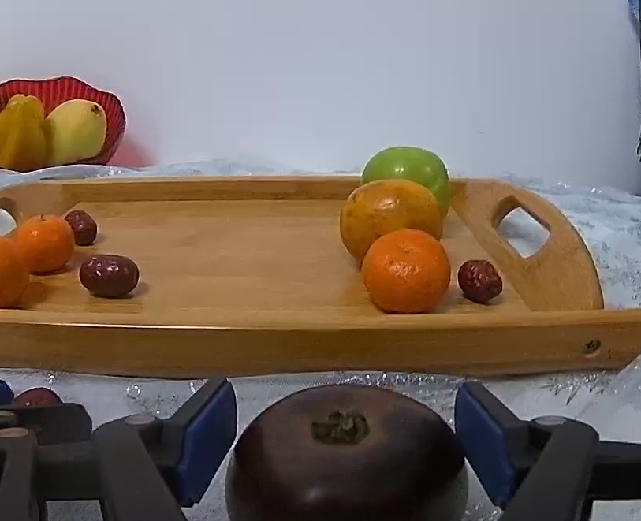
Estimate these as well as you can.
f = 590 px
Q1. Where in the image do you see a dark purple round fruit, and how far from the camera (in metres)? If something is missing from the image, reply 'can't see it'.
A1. (342, 477), 0.108 m

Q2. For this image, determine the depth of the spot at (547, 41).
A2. about 0.718 m

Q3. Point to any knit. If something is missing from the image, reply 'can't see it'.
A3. can't see it

